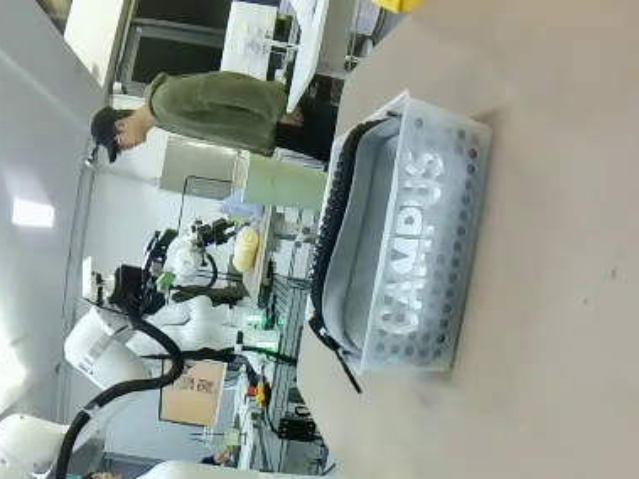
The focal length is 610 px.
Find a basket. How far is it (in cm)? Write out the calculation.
Pixel: (430, 243)
Endpoints: (372, 370), (423, 102)
Span in the image = √((423 - 372)² + (370 - 102)²) = 273 px
True span ≈ 20.5 cm
Depth = focal length · true span / span in the image = 610 · 20.5 / 273 = 45.8 cm
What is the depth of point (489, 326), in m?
0.47
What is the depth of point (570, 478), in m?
0.34
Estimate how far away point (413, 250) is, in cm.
44.6
